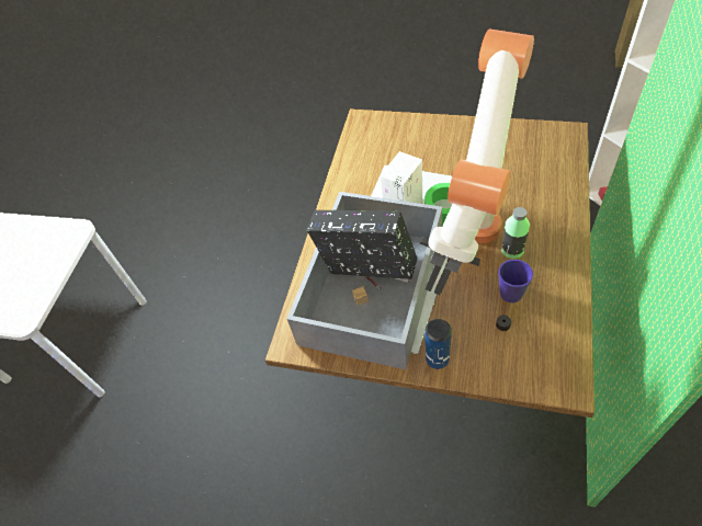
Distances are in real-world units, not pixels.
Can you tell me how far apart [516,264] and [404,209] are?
0.974 feet

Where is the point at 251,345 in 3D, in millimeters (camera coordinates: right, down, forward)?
(-356, 297, 2045)

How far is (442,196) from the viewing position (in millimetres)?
1528

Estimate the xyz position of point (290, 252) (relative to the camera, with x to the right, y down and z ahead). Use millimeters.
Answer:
(-244, -42, 2280)

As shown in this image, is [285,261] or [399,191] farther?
[285,261]

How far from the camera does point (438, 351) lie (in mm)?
1178

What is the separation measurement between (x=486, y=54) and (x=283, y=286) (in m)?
1.308

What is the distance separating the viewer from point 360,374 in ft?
4.143

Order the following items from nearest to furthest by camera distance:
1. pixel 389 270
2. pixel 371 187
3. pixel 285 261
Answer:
pixel 389 270
pixel 371 187
pixel 285 261

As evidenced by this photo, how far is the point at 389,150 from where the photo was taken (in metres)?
1.676

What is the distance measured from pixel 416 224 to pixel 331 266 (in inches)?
9.78

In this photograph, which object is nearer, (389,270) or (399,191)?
(389,270)

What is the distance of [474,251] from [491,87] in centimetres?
30.2

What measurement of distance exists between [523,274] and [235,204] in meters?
1.496

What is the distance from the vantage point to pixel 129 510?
1748 mm

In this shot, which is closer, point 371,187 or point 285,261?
point 371,187

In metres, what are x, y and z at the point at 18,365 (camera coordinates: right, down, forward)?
(-1.229, 0.379, 2.103)

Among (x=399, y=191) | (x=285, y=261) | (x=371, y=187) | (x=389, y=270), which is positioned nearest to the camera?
(x=389, y=270)

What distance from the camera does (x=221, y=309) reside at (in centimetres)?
215.3

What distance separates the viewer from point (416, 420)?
1818mm

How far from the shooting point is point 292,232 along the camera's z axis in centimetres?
234.1

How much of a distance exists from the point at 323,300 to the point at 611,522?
103.4 cm

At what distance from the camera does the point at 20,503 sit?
5.895ft
